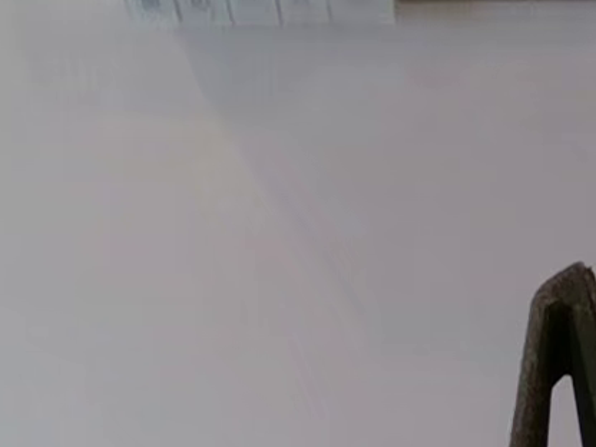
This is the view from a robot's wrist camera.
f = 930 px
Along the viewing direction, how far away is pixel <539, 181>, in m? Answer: 0.400 m
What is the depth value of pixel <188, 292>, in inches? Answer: 18.2 in
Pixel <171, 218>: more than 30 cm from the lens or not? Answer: Yep
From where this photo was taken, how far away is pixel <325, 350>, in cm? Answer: 48.0 cm
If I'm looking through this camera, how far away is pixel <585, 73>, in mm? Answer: 364 mm
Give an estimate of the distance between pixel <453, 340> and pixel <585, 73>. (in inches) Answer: 6.4 in
